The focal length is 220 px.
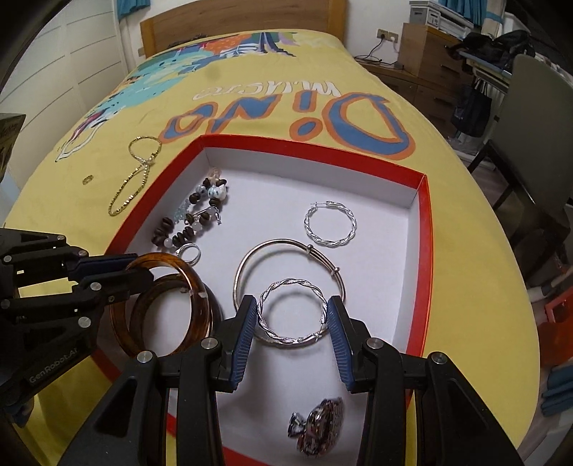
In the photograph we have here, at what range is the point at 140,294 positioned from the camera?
5.12 inches

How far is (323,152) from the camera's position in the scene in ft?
0.531

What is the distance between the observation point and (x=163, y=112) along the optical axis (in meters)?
0.307

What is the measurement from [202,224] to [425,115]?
5.577 feet

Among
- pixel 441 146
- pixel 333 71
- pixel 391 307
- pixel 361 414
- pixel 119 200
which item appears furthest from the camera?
pixel 333 71

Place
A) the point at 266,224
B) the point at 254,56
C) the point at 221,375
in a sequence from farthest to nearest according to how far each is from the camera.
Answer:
the point at 254,56, the point at 266,224, the point at 221,375

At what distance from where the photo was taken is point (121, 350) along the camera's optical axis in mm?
111

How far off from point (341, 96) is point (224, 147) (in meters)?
0.251

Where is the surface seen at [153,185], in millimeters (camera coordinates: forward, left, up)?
(151, 114, 49)

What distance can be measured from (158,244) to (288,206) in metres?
0.112

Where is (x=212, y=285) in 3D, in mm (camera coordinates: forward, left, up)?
(142, 54, -28)

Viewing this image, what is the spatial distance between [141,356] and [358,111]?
1.176 ft

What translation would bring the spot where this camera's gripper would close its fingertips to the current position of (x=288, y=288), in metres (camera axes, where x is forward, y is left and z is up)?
(0.011, 0.003, 0.009)

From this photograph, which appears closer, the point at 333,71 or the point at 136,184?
the point at 136,184

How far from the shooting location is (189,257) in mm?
154

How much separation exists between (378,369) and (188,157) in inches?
8.27

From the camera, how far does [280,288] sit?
0.140 metres

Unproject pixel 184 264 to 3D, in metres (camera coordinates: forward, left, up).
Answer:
(0.129, 0.068, -0.012)

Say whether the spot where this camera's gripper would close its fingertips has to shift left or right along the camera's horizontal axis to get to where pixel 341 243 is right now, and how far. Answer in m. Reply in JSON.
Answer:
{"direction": "right", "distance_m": 0.034}

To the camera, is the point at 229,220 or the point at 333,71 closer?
the point at 229,220

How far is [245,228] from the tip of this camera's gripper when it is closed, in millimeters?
71

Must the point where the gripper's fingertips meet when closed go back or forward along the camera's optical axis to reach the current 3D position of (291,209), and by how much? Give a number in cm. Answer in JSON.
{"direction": "forward", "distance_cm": 4.4}

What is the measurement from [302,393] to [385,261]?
0.103 m

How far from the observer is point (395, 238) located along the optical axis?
0.155 meters

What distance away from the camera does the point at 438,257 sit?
0.148 metres

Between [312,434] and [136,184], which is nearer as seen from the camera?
[312,434]

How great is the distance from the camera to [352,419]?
3.70 inches
